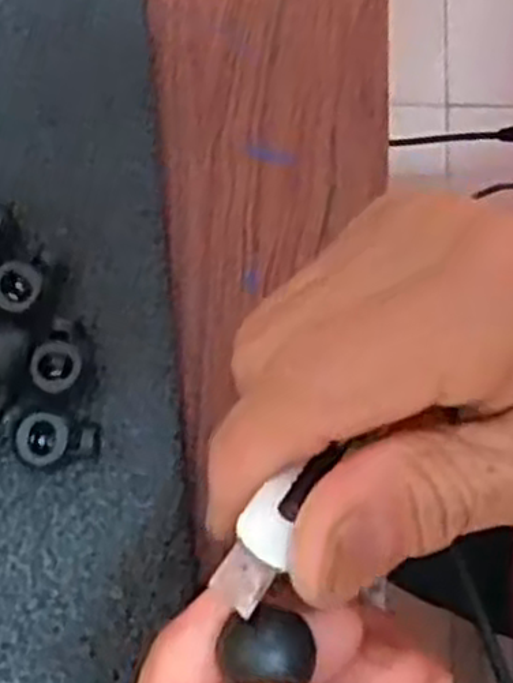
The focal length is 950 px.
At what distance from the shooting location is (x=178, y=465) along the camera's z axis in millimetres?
262

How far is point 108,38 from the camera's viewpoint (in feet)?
0.916

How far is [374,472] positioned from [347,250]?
5.2 centimetres

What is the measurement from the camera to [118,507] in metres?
0.259

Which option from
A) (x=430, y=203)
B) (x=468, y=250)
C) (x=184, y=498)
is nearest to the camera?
(x=468, y=250)

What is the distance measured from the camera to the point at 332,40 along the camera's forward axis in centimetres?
28.6

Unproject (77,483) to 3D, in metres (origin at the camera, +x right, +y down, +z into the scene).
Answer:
(-0.049, 0.038, 0.260)

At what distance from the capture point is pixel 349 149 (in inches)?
11.24

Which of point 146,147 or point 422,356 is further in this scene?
point 146,147

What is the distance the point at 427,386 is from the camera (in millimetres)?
174

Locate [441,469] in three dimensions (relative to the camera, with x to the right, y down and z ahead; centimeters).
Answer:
(3.4, 2.3, 17.8)

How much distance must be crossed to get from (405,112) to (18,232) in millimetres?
613

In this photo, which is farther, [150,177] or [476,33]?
[476,33]

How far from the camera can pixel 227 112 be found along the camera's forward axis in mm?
281

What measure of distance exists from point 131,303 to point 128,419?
0.033m

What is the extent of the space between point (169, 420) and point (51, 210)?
0.070 metres

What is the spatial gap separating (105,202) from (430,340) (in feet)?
0.435

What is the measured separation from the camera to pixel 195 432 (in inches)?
10.54

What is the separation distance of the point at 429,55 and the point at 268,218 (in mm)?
605

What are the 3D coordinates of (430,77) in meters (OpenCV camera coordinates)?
(0.154, -0.234, 0.825)

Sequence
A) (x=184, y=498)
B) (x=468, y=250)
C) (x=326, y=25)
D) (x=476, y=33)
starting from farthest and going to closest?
1. (x=476, y=33)
2. (x=326, y=25)
3. (x=184, y=498)
4. (x=468, y=250)

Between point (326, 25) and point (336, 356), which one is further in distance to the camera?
point (326, 25)

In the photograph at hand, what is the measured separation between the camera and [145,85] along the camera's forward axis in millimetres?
279
